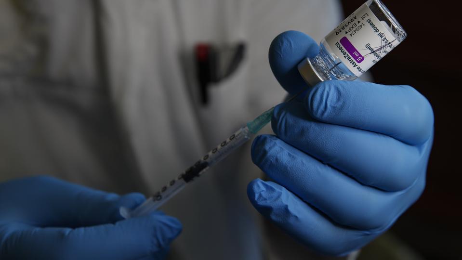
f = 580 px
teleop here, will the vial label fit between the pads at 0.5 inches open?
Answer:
no
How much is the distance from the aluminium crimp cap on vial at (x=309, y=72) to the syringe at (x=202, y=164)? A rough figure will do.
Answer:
3 inches
